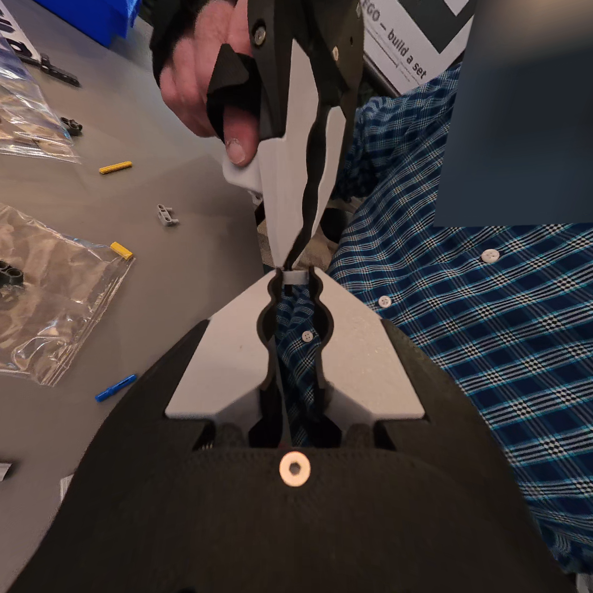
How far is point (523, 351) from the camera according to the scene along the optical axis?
152 mm

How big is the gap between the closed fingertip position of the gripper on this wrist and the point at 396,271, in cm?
12.5

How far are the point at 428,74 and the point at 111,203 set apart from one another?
52.2 cm

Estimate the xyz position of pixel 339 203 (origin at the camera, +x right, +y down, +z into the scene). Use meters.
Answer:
(0.297, -0.639, 1.701)

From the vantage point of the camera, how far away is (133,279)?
0.21 meters

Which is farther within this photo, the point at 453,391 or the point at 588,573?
the point at 588,573

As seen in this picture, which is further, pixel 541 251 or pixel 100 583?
pixel 541 251

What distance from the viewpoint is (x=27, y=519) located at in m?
0.12

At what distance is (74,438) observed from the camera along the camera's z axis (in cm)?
14.4

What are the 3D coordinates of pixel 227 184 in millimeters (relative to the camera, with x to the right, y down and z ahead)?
(-104, -168, 375)

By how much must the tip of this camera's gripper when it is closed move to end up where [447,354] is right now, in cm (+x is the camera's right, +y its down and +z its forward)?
(10.7, 5.6, 2.5)

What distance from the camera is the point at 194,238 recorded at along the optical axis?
280 mm

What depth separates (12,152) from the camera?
0.666ft

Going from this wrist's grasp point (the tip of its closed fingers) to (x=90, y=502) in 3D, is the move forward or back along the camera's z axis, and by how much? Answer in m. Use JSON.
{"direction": "back", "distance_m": 0.104}

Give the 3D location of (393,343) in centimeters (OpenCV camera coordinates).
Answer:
(3.3, 1.6, 8.4)

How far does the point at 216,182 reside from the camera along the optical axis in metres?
0.36

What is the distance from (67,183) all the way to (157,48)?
0.15m

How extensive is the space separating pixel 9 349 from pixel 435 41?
2.080ft

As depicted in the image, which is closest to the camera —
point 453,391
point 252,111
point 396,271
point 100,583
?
point 100,583

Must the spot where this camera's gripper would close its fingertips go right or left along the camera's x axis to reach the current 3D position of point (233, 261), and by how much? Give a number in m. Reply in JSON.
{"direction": "left", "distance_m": 0.076}

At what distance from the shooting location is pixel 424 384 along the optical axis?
0.07m

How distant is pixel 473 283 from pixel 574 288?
0.162 ft

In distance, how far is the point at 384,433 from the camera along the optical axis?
0.196ft

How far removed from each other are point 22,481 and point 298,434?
0.19m

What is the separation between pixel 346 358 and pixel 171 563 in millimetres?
57

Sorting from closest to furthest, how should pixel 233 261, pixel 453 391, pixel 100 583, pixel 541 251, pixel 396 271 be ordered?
pixel 100 583 → pixel 453 391 → pixel 541 251 → pixel 396 271 → pixel 233 261

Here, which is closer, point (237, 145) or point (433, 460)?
point (433, 460)
